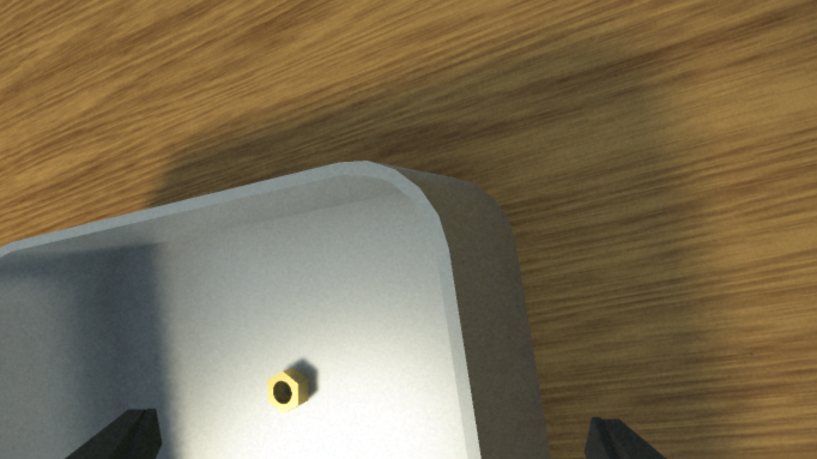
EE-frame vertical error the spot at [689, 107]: Up 0.025 meters
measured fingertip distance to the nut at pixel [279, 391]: 0.175 meters
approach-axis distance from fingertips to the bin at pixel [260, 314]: 0.154 meters
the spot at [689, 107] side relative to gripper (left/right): Right
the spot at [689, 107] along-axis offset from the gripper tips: 0.121 meters
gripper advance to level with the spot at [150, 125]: 0.228 meters
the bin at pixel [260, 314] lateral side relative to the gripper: Left
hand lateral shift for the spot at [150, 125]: Left 0.120 meters
